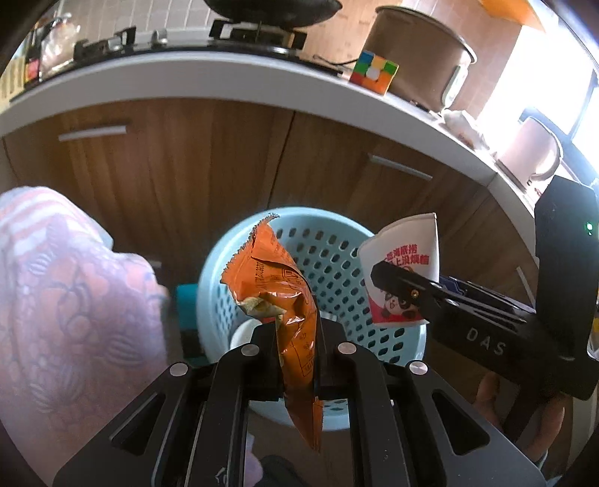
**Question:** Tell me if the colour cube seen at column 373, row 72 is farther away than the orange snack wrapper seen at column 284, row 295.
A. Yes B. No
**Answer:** A. Yes

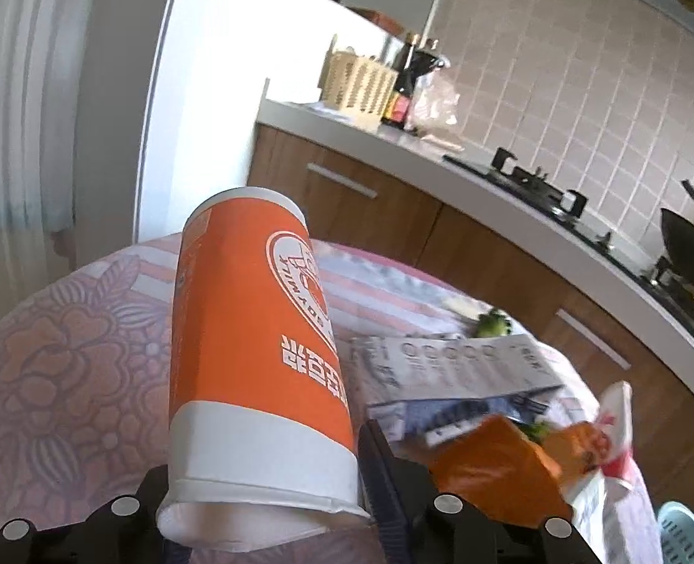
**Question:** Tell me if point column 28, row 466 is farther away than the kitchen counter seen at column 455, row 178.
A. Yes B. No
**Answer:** B. No

